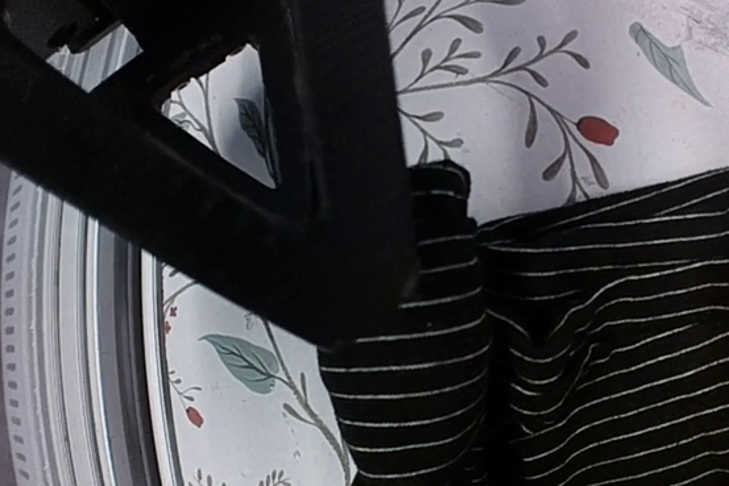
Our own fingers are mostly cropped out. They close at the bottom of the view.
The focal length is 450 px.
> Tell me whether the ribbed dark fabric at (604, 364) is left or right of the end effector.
right
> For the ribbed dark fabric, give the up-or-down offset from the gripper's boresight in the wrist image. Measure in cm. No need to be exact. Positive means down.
-2
